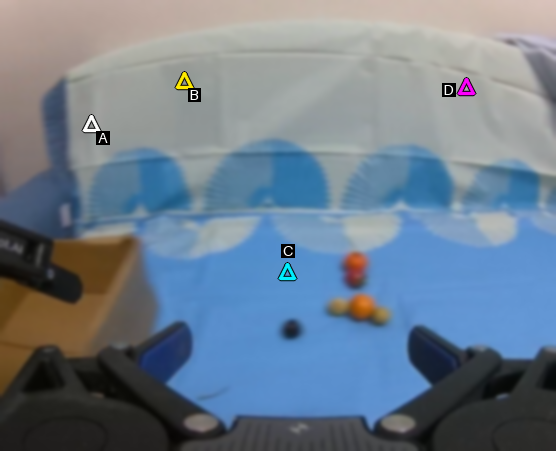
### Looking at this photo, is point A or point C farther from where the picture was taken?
point A

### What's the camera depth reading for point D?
24.7 in

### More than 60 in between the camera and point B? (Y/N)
N

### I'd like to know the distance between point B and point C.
17.6 in

